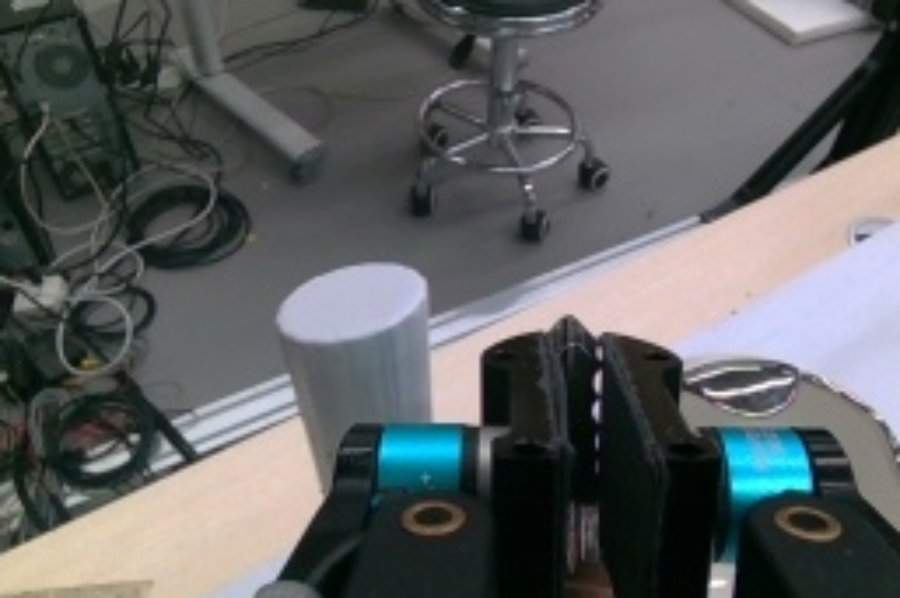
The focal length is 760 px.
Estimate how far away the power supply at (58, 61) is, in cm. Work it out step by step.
Real size ≈ 15.5 cm
Edges: (8, 87), (93, 45)
Size in the image = √((93 - 8)² + (87 - 45)²) = 95 px
Depth = focal length · real size / size in the image = 760 · 15.5 / 95 = 124.0 cm
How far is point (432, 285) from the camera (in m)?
1.380
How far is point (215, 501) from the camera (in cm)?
38.8
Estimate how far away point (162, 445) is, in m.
1.123
